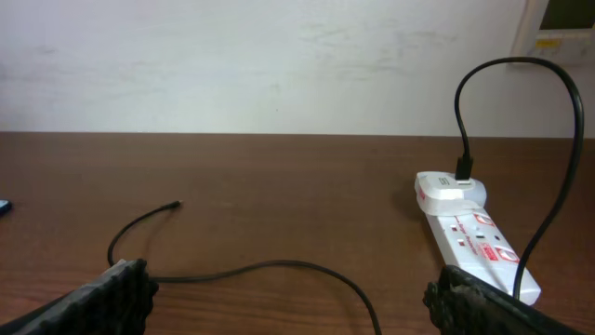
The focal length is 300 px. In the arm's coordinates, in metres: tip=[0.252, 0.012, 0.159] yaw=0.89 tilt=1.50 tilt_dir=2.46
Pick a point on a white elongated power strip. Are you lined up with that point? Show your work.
White elongated power strip: pixel (476, 249)
Spot straight below the gripper: below the picture
Gap right in the picture ~ 0.176 m
Gap up in the picture ~ 0.157 m
Picture right, in the arm's axes = (cos(yaw), sin(yaw)) = (cos(0.89), sin(0.89)) = (0.629, 0.777)
Picture up, in the arm's axes = (-sin(yaw), cos(yaw)) = (-0.777, 0.629)
Move = gap right * picture right + gap up * picture up = 0.176 * (0.629, 0.777) + 0.157 * (-0.777, 0.629) = (-0.011, 0.236) m
New position = tip + move = (0.252, 0.012) + (-0.011, 0.236) = (0.241, 0.248) m
Length of the move = sqrt((-0.011)**2 + 0.236**2) = 0.236 m
Lined up (within 0.02 m)? 0.236 >= 0.02, so no
